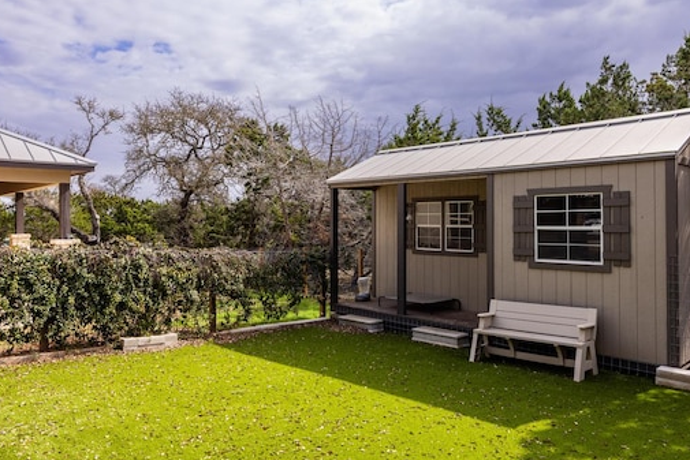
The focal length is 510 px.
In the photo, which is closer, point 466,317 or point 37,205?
point 466,317

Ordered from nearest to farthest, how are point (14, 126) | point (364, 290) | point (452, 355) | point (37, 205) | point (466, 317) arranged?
point (452, 355) → point (466, 317) → point (364, 290) → point (37, 205) → point (14, 126)

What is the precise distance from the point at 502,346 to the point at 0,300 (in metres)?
7.00

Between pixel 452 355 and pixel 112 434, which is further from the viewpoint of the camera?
pixel 452 355

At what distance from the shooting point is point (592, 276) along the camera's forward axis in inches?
270

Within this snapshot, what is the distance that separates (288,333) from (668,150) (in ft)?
21.6

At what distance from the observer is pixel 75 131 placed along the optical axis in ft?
73.2

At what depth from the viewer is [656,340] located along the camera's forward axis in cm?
629

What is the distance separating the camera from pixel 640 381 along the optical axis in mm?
6258

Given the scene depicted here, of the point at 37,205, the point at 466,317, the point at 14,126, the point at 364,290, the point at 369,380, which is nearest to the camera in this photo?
the point at 369,380

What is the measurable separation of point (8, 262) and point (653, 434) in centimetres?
789

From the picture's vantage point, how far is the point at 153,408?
5399 mm

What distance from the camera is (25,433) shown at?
4.70 m

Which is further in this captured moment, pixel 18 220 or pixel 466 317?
pixel 18 220

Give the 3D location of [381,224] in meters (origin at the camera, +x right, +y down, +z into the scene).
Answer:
(0.83, -0.13, 11.44)

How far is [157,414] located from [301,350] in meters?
3.13

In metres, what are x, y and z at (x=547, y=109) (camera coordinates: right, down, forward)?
(7.35, -4.37, 18.40)

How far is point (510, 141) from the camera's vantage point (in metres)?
9.08

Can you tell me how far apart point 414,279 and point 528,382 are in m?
4.82

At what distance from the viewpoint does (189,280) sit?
862cm

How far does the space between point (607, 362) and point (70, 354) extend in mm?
7557

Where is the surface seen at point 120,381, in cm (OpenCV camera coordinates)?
(-276, 187, 642)

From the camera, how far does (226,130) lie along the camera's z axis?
19.7m
